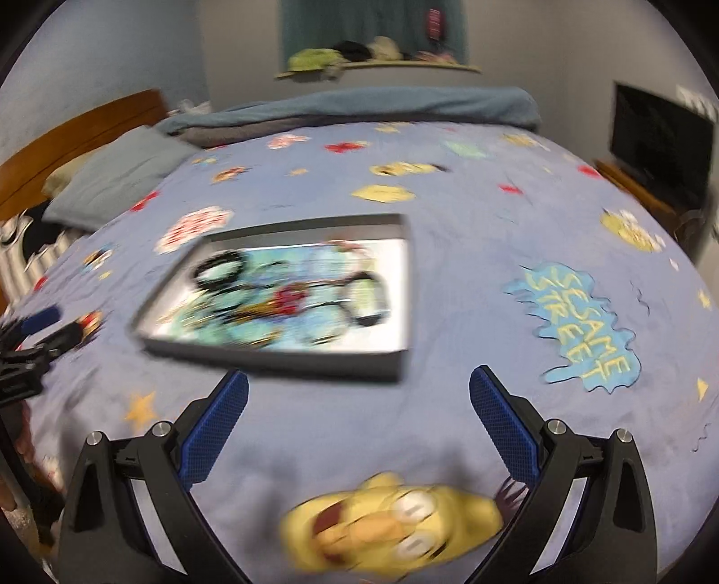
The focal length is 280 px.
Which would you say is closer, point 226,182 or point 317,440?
point 317,440

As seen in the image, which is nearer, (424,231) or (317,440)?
(317,440)

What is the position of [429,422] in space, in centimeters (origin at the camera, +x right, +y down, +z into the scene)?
(4.9, 8.5, 16.5)

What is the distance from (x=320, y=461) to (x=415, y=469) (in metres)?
0.062

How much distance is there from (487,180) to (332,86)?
200.9 centimetres

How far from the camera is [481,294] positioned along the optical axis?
24.6 centimetres

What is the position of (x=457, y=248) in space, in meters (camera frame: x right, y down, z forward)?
(0.116, -0.053, 0.301)

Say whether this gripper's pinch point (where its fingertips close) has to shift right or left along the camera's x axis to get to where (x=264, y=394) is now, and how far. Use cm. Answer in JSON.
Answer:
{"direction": "left", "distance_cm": 7.2}

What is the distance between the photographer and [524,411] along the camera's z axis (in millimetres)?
72

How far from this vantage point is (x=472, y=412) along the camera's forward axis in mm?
165

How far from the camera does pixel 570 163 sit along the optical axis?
0.529 metres

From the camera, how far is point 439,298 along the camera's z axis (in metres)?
0.249

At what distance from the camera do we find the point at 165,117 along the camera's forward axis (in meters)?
1.212

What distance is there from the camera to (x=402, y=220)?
1.009ft

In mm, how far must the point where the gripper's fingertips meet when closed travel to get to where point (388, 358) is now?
50

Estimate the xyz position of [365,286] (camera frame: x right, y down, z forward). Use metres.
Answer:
(0.009, -0.008, 0.273)

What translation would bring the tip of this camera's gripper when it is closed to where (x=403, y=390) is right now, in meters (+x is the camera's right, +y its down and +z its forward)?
(0.032, 0.032, 0.057)

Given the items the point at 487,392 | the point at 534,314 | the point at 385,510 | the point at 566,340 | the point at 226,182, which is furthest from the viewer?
the point at 226,182

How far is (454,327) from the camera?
222 mm

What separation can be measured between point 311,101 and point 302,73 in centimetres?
121.9

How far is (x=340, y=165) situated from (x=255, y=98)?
6.686 feet

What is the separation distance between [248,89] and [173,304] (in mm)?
2389

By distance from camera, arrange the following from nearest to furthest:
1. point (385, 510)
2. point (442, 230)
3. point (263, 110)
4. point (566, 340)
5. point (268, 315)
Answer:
point (385, 510)
point (566, 340)
point (268, 315)
point (442, 230)
point (263, 110)

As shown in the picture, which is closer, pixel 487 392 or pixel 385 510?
pixel 487 392

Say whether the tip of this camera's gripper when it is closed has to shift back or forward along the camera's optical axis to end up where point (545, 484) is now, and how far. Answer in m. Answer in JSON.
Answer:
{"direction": "back", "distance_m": 0.087}

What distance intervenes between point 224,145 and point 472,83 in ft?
6.334

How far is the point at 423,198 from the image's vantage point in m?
0.406
